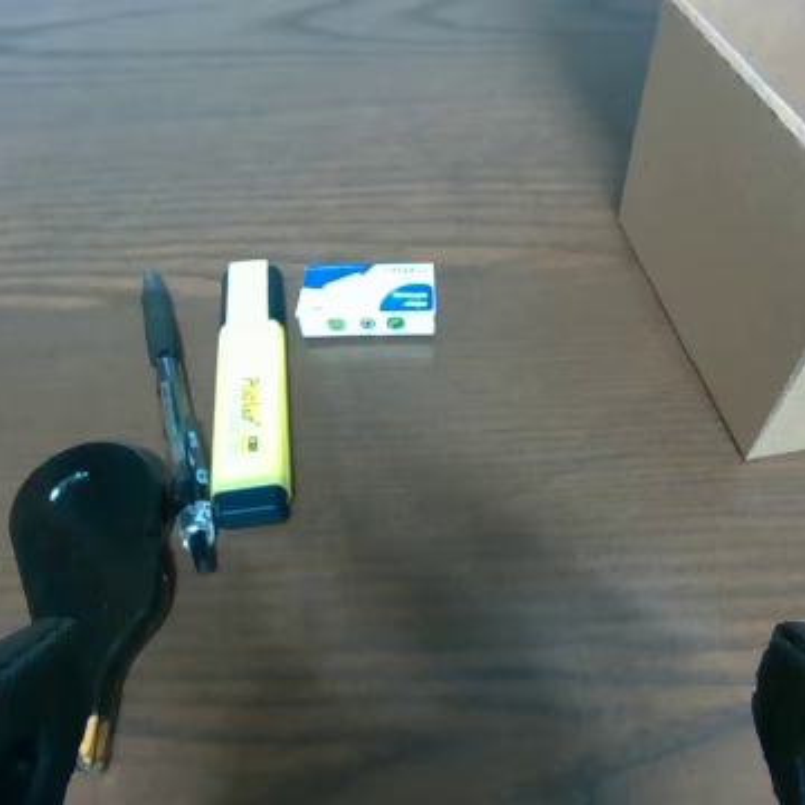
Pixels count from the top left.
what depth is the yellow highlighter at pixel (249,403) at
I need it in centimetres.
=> around 24.9 centimetres
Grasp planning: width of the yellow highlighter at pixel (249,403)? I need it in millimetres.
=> around 25 millimetres
